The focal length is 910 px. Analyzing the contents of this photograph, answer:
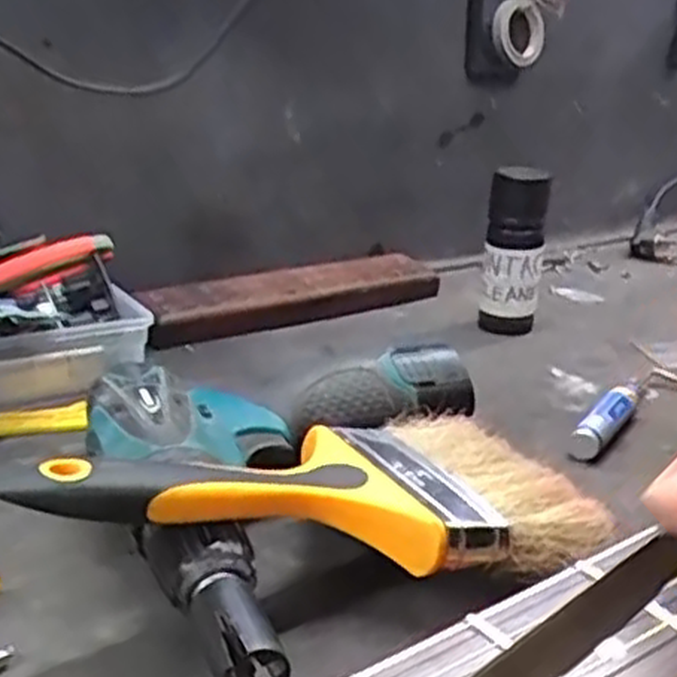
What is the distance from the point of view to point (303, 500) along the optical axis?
1.096 ft

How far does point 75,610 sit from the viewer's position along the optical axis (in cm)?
33.7

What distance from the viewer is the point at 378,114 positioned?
2.311 ft

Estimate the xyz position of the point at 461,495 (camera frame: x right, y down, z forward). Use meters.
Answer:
(0.050, 0.064, 0.362)

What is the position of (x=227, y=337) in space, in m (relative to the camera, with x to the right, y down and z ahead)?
(-0.075, 0.000, 0.617)

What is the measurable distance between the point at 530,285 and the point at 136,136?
0.928 feet

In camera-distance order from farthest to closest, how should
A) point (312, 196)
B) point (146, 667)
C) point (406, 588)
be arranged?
point (312, 196) > point (406, 588) > point (146, 667)

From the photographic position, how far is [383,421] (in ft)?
1.404

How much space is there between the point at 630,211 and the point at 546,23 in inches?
10.53

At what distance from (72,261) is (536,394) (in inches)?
11.38

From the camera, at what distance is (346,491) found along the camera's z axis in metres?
0.343

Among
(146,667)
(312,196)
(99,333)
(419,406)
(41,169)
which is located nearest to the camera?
(146,667)

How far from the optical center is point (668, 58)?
0.882 metres

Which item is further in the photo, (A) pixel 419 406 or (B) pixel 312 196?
(B) pixel 312 196

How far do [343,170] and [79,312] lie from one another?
10.08 inches

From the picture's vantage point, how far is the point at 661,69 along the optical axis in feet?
2.890

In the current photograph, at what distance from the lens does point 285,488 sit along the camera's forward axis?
333 mm

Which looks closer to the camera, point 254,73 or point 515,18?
point 254,73

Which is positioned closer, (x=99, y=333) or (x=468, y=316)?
(x=99, y=333)

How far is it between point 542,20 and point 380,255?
225 millimetres

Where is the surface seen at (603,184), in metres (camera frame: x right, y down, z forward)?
(0.246, -0.141, 0.857)

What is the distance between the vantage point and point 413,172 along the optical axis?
2.460 feet

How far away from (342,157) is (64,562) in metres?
0.411
